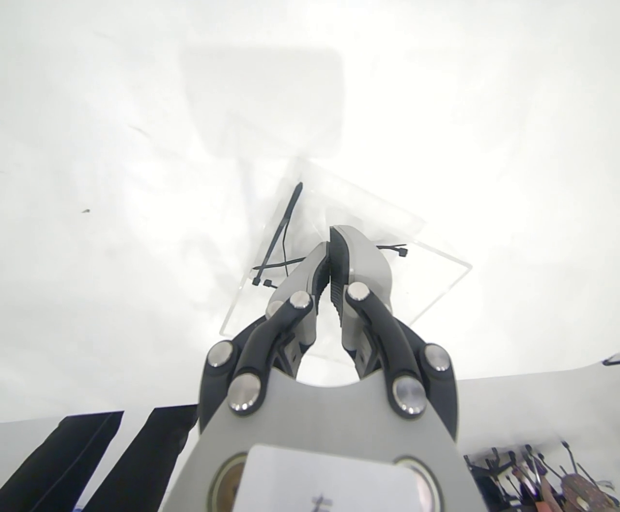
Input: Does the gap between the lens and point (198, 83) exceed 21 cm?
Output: No.
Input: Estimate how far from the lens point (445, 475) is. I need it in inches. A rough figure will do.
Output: 2
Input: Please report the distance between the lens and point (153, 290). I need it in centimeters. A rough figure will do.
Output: 15
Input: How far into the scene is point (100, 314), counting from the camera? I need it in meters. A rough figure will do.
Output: 0.16
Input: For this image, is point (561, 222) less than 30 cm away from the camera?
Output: Yes.
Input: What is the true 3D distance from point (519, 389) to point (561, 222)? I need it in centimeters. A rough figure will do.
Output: 248
